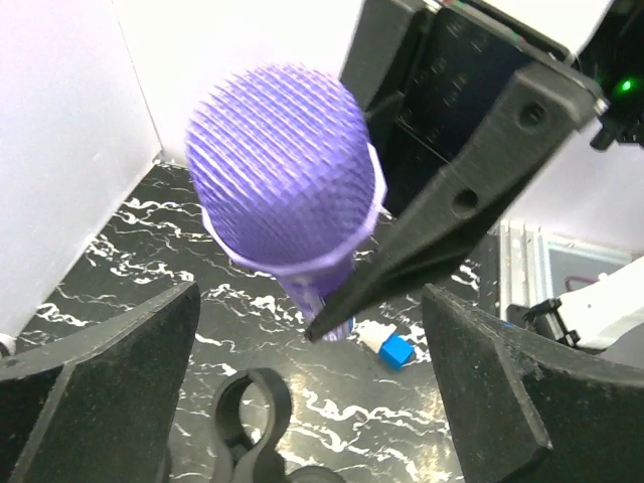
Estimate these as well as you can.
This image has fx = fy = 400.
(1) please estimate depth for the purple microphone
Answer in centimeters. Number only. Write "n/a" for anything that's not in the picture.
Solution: 8.1
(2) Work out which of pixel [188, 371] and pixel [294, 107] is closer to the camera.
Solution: pixel [294, 107]
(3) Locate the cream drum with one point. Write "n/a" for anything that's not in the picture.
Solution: n/a
